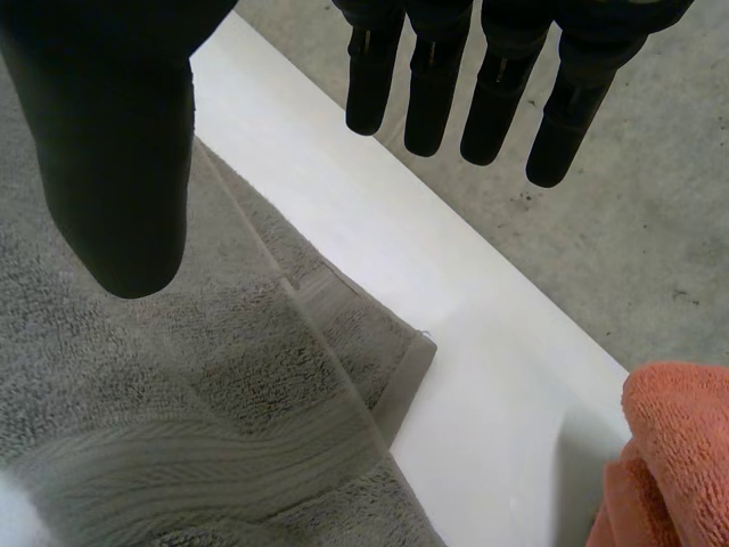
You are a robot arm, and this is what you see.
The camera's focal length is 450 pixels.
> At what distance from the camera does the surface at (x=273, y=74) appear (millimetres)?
Approximately 622 mm.
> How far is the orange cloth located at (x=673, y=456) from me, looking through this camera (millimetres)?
It's 188 mm away.
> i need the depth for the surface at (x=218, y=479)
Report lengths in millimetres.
It's roughly 180 mm from the lens.
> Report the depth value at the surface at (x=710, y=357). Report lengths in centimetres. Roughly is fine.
The depth is 50 cm.
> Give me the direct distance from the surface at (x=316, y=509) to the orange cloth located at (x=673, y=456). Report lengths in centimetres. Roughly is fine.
It comes to 15 cm.
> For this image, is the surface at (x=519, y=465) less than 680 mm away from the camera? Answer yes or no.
Yes
